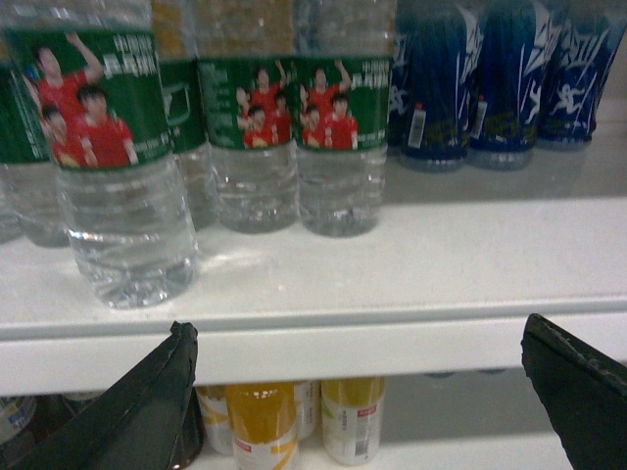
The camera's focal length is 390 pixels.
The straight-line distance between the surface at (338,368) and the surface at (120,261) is 12.6cm.
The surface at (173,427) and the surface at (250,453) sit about 32.6cm from each other.
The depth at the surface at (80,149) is 16.5cm.
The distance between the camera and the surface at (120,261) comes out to 19.7cm.
